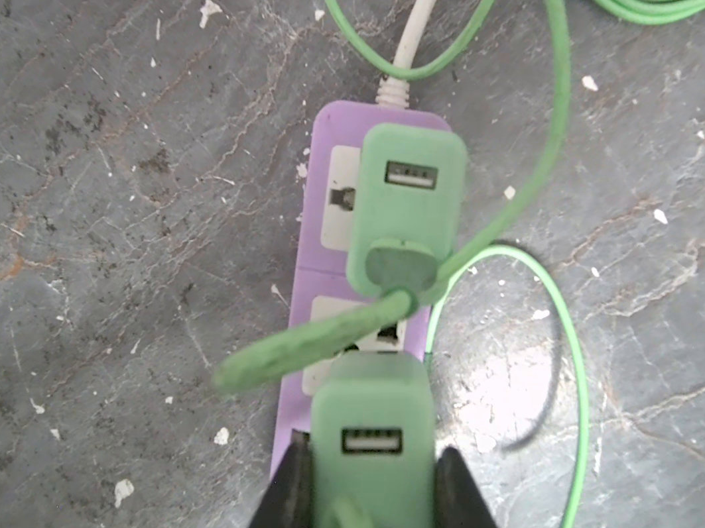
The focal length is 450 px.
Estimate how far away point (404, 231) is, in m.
0.107
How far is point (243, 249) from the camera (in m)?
0.188
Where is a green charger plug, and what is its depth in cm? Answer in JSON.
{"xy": [412, 177], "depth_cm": 10.8}
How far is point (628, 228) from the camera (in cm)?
17.7
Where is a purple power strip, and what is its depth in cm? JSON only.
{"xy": [323, 293], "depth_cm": 15.6}
